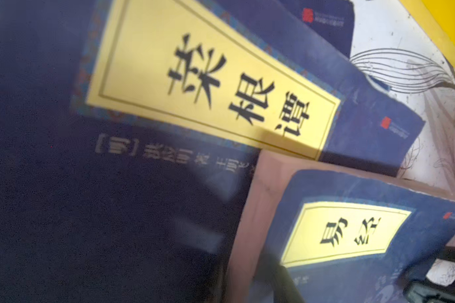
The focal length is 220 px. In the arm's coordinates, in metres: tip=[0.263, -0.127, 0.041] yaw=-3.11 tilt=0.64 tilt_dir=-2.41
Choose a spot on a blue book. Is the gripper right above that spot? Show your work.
Blue book: pixel (128, 73)
Going straight down, the gripper lands at: (245, 280)
Gap right in the picture ≈ -0.042 m
Gap up in the picture ≈ 0.071 m
Picture right, in the arm's axes = (cos(yaw), sin(yaw)) = (cos(-3.11), sin(-3.11)) = (-1.000, -0.032)
Picture up, in the arm's axes = (-sin(yaw), cos(yaw)) = (0.032, -1.000)
Move = gap right × picture right + gap up × picture up = -0.042 × (-1.000, -0.032) + 0.071 × (0.032, -1.000) = (0.044, -0.070) m
Target = tip + move = (0.263, -0.127) + (0.044, -0.070) = (0.307, -0.197) m
Length of the move = √(0.044² + (-0.070)²) = 0.083 m
Lined up (within 0.02 m)? 0.083 ≥ 0.02, so no
